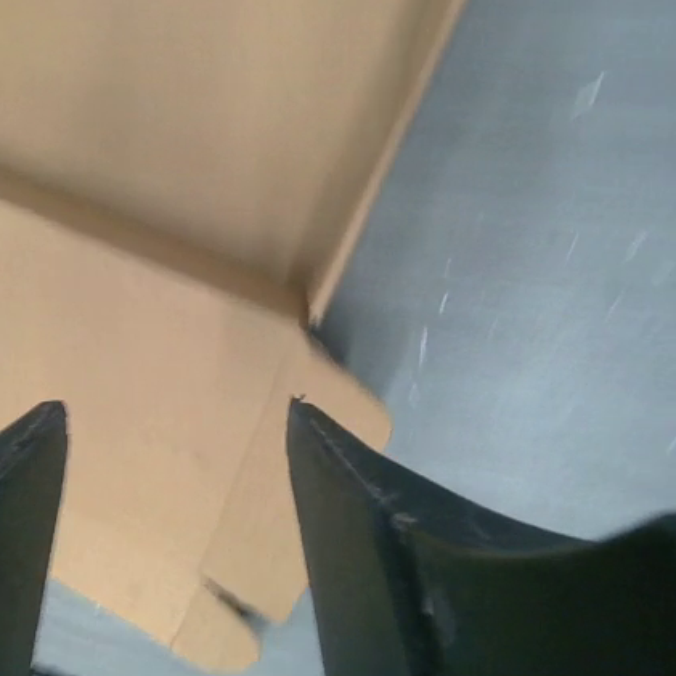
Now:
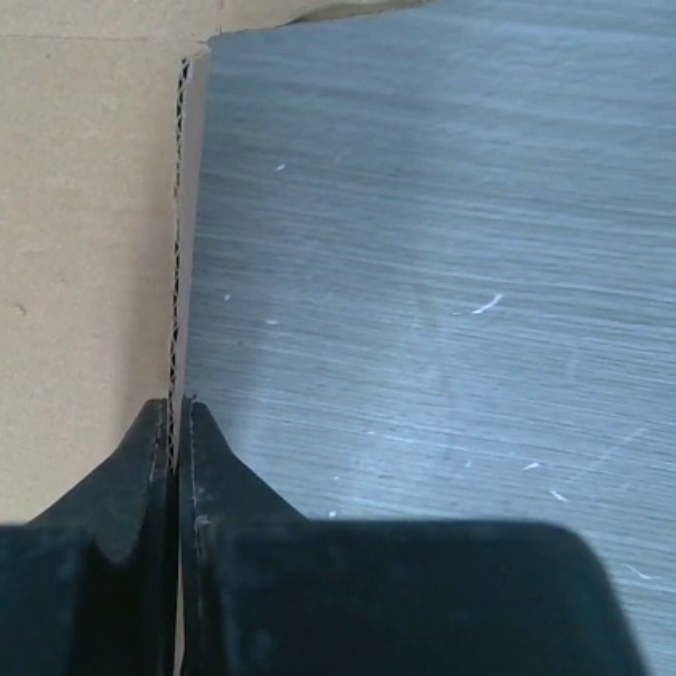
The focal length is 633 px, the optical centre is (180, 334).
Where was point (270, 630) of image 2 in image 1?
on the gripper
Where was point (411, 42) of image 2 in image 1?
out of view
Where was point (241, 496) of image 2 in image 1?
on the gripper
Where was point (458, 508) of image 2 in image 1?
[556, 299]
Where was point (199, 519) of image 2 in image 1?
on the gripper
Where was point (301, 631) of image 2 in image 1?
on the gripper
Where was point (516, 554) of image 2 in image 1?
on the gripper
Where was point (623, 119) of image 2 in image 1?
out of view
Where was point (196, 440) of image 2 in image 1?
on the gripper
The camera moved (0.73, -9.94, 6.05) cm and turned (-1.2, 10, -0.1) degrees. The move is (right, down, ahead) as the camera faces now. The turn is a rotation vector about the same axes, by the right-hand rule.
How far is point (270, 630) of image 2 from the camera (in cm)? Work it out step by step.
Match in image 1: it moves with the camera, so can't triangulate
Depth ≈ 3.1 cm
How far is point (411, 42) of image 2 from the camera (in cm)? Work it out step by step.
Match in image 1: out of view, so can't triangulate
Depth ≈ 24.2 cm
